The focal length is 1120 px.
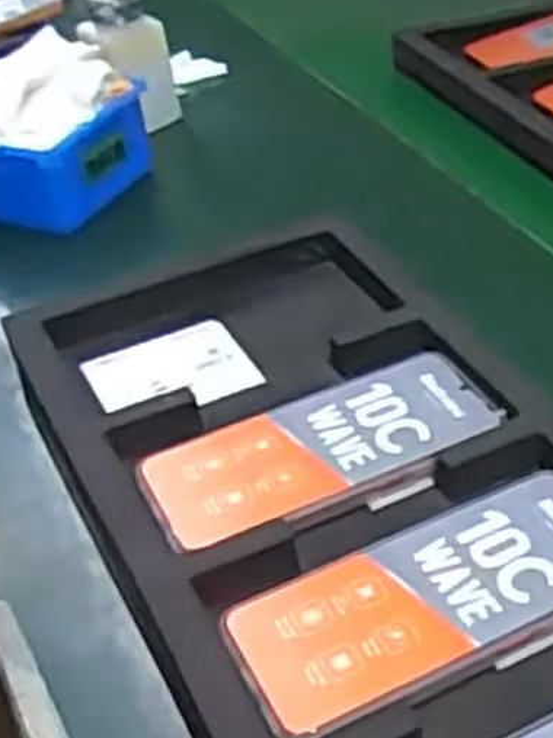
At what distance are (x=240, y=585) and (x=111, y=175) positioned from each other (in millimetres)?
421

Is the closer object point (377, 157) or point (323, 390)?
point (323, 390)

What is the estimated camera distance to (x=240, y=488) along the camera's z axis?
1.750 feet

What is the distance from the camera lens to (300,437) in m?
0.561

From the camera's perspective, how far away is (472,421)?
549mm

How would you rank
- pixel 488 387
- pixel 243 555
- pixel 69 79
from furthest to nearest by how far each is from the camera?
1. pixel 69 79
2. pixel 488 387
3. pixel 243 555

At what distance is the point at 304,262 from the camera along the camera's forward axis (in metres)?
0.713

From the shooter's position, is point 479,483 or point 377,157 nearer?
point 479,483

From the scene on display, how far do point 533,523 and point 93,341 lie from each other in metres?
0.294

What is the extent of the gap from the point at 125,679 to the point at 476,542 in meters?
0.161

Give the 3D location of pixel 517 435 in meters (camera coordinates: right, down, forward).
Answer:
(0.116, 0.032, 0.527)

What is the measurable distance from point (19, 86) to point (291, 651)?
491 mm

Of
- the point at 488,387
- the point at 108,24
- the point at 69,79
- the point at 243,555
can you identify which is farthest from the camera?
the point at 108,24

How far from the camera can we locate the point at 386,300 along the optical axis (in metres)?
0.652

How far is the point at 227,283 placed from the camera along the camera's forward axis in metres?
0.699

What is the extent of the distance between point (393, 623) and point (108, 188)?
464mm

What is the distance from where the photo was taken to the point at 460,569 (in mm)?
472

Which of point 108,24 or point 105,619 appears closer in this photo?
point 105,619

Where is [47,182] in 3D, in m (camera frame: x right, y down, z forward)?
(-0.153, -0.125, 0.796)

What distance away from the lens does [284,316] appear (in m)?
0.673

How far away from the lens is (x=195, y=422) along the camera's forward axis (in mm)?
587

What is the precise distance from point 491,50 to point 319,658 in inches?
27.43

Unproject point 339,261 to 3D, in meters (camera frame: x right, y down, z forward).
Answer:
(0.040, -0.065, 0.693)
